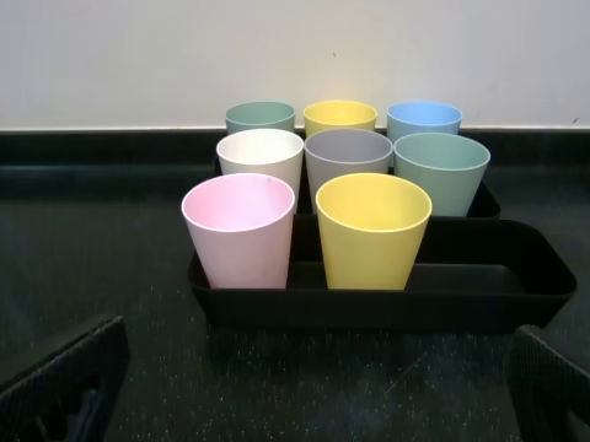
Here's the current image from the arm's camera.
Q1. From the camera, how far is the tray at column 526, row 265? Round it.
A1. 13 inches.

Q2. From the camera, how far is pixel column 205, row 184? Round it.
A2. 11 inches.

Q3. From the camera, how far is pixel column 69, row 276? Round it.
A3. 14 inches.

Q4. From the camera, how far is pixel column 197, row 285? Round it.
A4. 11 inches.

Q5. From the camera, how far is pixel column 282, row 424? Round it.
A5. 9 inches.

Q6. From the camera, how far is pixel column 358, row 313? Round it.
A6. 11 inches.

